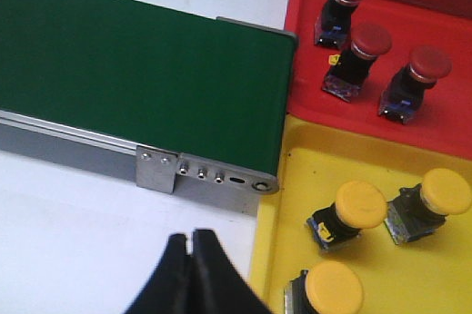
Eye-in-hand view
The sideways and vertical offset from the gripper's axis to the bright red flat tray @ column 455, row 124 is 27.0 cm to the right and 7.3 cm down.
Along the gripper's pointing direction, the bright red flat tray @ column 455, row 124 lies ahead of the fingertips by 34.8 cm.
